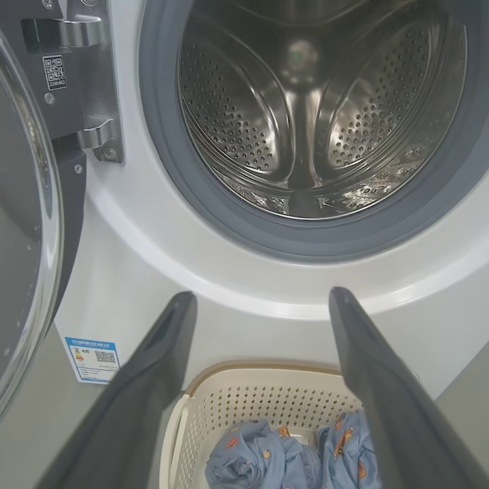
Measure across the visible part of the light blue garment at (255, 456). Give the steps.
Physical size ≈ 13.1 cm
Edge pixels: (210, 456), (317, 456)
Size in pixels = 317 - 210 = 107 px
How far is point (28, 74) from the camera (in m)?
0.194
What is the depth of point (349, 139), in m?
0.607
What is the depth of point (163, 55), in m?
0.250
